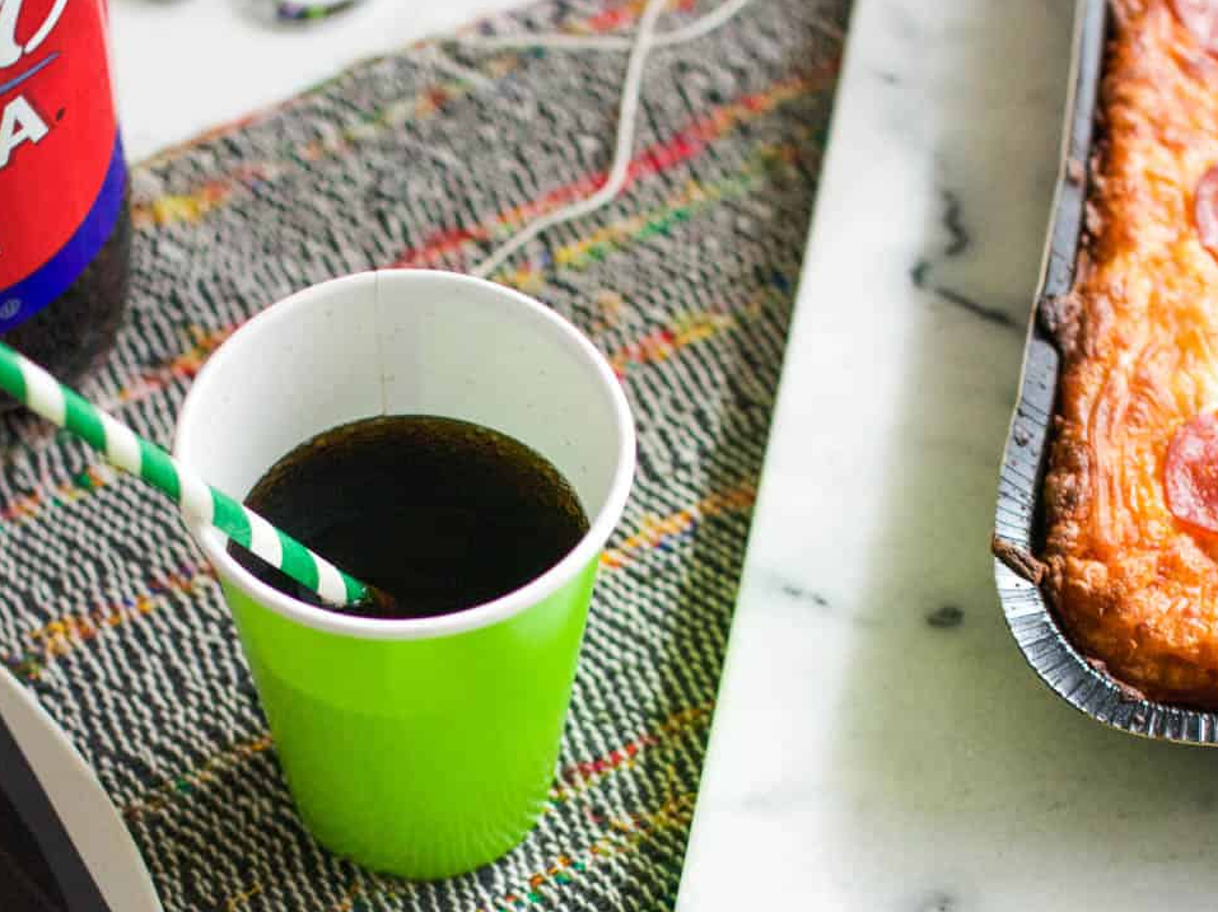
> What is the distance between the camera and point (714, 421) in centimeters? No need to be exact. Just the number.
69
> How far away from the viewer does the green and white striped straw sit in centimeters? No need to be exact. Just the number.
53
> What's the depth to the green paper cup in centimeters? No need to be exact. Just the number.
57
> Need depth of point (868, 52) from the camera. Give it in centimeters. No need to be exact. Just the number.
74
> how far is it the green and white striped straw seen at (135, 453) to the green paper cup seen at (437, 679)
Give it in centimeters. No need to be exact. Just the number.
7
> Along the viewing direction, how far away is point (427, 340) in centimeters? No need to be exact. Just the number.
60
